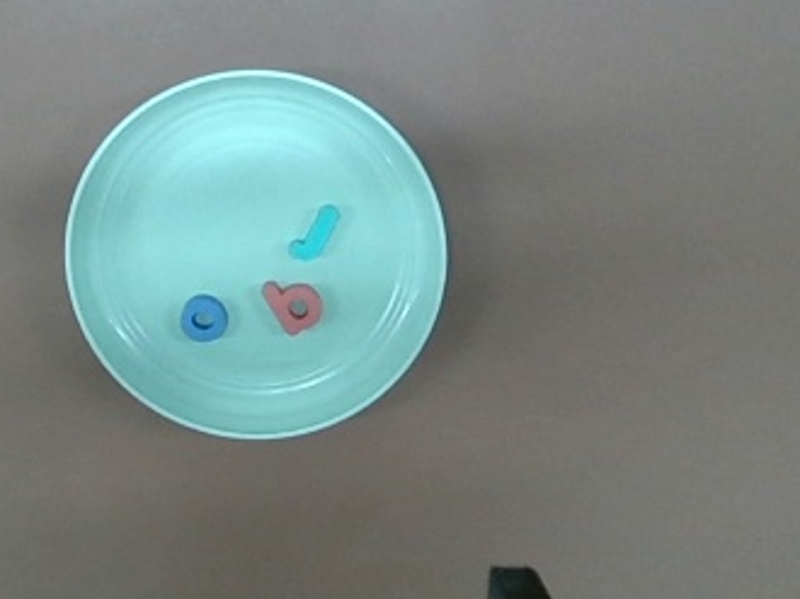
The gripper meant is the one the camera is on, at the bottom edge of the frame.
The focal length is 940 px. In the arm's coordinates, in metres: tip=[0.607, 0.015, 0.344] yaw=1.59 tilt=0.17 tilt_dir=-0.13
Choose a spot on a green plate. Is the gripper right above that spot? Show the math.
Green plate: pixel (258, 224)
Spot straight below the gripper: (270, 184)
Offset right in the image: about -0.007 m
Offset up in the image: about -0.021 m
Image right, in the arm's axes = (cos(yaw), sin(yaw)) = (cos(1.59), sin(1.59)) = (-0.019, 1.000)
Image up, in the arm's axes = (-sin(yaw), cos(yaw)) = (-1.000, -0.019)
Move = offset right * image right + offset up * image up = -0.007 * (-0.019, 1.000) + (-0.021) * (-1.000, -0.019) = (0.021, -0.007) m
Goal = tip + move = (0.607, 0.015) + (0.021, -0.007) = (0.628, 0.008) m
Length of the move = sqrt(0.021^2 + (-0.007)^2) = 0.022 m
Lined up (within 0.02 m)? 0.022 >= 0.02, so no
